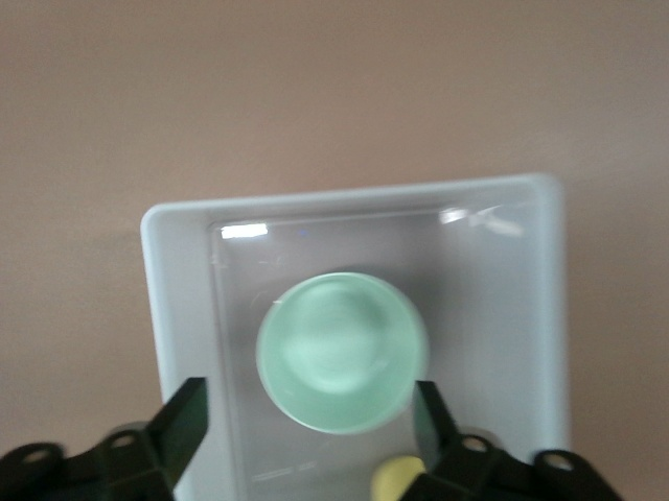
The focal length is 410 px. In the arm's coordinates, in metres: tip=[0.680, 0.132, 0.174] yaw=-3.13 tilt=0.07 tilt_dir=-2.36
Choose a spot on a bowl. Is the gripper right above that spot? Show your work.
Bowl: at (340, 350)
Where the gripper would land: (315, 320)
Error right in the image ~ 0.021 m
Error up in the image ~ -0.027 m
Image right, in the arm's axes = (cos(yaw), sin(yaw)) = (cos(-3.13), sin(-3.13)) = (-1.000, -0.012)
Image up, in the arm's axes = (-sin(yaw), cos(yaw)) = (0.012, -1.000)
Move = error right * image right + error up * image up = 0.021 * (-1.000, -0.012) + (-0.027) * (0.012, -1.000) = (-0.021, 0.027) m
Target = tip + move = (0.680, 0.132) + (-0.021, 0.027) = (0.659, 0.159) m
Distance to move = sqrt((-0.021)**2 + 0.027**2) = 0.034 m
Lined up (within 0.02 m)? 0.034 >= 0.02, so no
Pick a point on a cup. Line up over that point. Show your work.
Cup: at (396, 478)
Where the gripper would land: (315, 320)
Error right in the image ~ 0.065 m
Error up in the image ~ -0.134 m
Image right, in the arm's axes = (cos(yaw), sin(yaw)) = (cos(-3.13), sin(-3.13)) = (-1.000, -0.012)
Image up, in the arm's axes = (-sin(yaw), cos(yaw)) = (0.012, -1.000)
Move = error right * image right + error up * image up = 0.065 * (-1.000, -0.012) + (-0.134) * (0.012, -1.000) = (-0.067, 0.133) m
Target = tip + move = (0.680, 0.132) + (-0.067, 0.133) = (0.613, 0.265) m
Distance to move = sqrt((-0.067)**2 + 0.133**2) = 0.149 m
Already lined up (within 0.02 m)? 0.149 >= 0.02, so no
